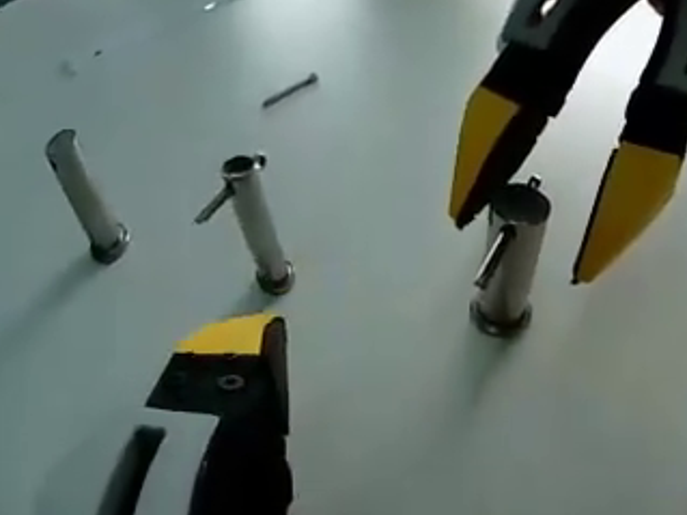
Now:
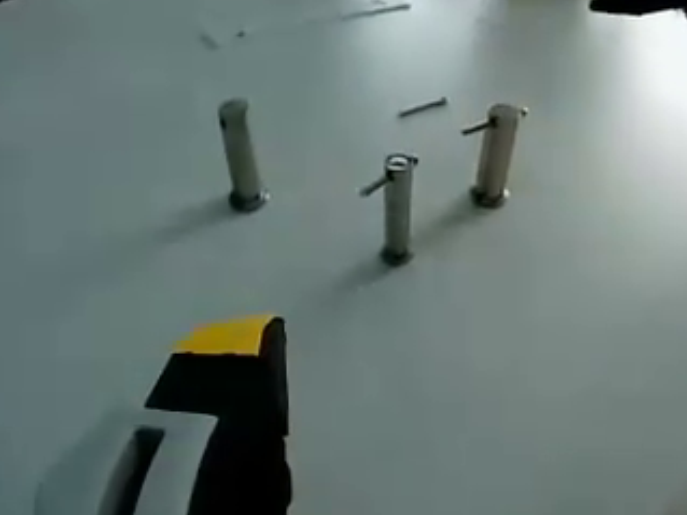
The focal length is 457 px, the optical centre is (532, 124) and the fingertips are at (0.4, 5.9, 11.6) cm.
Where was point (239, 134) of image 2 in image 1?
[72, 173]
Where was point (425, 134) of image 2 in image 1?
[294, 121]
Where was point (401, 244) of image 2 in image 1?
[276, 266]
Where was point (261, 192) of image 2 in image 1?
[120, 235]
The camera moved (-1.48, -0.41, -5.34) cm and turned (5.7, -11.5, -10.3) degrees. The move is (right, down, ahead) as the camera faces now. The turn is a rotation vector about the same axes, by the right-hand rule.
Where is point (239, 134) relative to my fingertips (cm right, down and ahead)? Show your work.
Match in image 1: (72, 173)
Lens distortion: too large to triangulate
Depth by eye ≈ 21.1 cm
Right of the camera ≈ -15.9 cm
Down from the camera ≈ 0.5 cm
From the fingertips = (right, down, depth) − fingertips = (-15.9, 0.5, 21.1) − (0.4, 5.9, 11.6) = (-16.3, -5.4, 9.5) cm
Between the fingers? no
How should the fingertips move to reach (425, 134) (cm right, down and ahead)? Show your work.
Match in image 1: (294, 121)
Lens distortion: too large to triangulate
Depth by eye ≈ 34.7 cm
Right of the camera ≈ -8.3 cm
Down from the camera ≈ 0.8 cm
From the fingertips = (right, down, depth) − fingertips = (-8.3, 0.8, 34.7) − (0.4, 5.9, 11.6) = (-8.7, -5.1, 23.1) cm
Between the fingers? no
